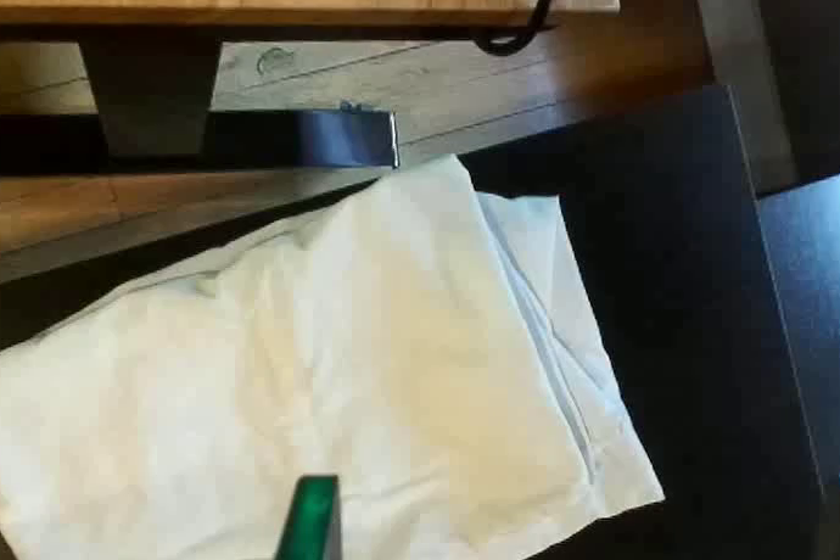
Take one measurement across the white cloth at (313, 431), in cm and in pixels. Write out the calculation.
True size ≈ 37.8 cm
Edges: (16, 553), (593, 317)
Apparent size = √((593 − 16)² + (553 − 317)²) = 623 px
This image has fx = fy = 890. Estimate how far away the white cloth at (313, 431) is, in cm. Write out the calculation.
Distance = focal length × true size ÷ apparent size = 890 × 37.8 ÷ 623 = 54.0 cm
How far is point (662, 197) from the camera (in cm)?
60.3
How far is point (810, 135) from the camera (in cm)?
130.2
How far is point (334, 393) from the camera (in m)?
0.540
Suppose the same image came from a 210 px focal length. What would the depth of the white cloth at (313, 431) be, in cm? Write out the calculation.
Distance = focal length × true size ÷ apparent size = 210 × 37.8 ÷ 623 = 12.7 cm
